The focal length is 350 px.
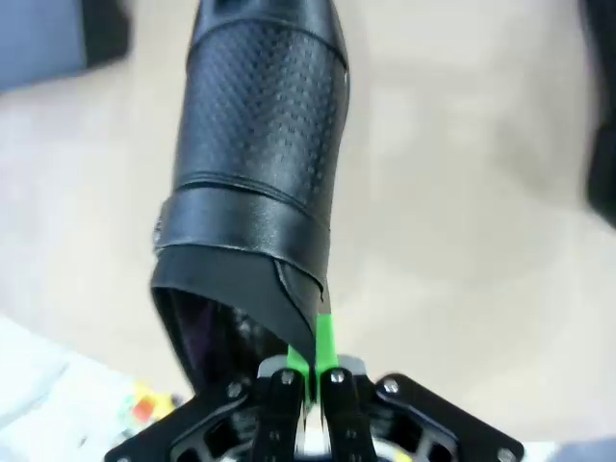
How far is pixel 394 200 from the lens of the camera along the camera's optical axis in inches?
10.43

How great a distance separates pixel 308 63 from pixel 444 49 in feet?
0.516

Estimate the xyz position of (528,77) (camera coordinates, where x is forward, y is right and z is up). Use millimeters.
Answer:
(210, 169, 124)

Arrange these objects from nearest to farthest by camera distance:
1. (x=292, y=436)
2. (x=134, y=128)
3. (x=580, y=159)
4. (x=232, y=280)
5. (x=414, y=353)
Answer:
(x=292, y=436), (x=232, y=280), (x=580, y=159), (x=134, y=128), (x=414, y=353)

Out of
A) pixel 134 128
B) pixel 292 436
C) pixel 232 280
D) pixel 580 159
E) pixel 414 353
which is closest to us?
pixel 292 436

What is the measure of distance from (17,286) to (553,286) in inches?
27.18

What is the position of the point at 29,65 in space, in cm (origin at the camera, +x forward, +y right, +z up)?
(20.8, -24.6, 15.2)

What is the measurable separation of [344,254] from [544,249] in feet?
0.579

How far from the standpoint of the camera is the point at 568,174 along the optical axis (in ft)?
0.747

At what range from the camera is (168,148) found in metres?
0.282

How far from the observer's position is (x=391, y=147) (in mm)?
251

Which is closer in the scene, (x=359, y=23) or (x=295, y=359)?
(x=295, y=359)

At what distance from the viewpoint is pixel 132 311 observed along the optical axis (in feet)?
1.182

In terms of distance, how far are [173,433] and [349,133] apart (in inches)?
8.98

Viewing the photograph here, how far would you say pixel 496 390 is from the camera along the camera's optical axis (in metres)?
0.310

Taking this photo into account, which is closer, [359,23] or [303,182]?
[303,182]

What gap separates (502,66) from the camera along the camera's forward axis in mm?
213

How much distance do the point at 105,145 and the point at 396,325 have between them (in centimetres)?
32.4

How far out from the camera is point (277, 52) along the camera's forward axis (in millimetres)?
121

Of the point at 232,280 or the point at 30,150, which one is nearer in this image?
the point at 232,280

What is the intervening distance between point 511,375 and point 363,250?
0.213 m

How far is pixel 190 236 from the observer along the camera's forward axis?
0.346 feet

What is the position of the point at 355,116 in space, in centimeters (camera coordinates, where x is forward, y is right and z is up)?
(24.8, 3.5, 9.0)
